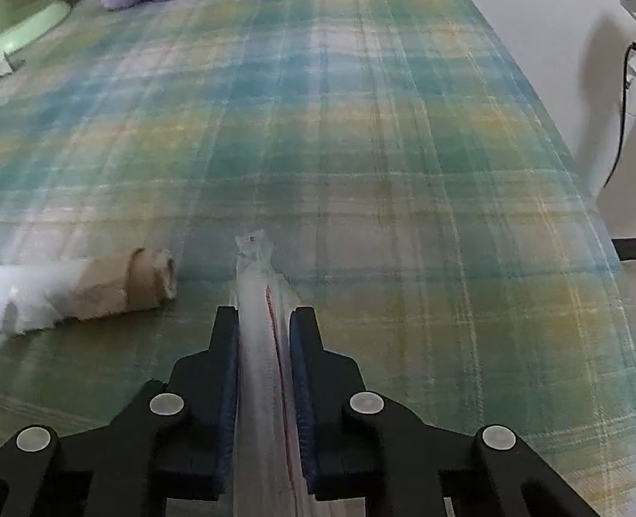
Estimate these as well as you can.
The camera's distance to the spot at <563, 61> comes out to 55 centimetres.
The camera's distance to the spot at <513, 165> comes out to 21 centimetres.
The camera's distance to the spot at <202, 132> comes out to 24 centimetres.
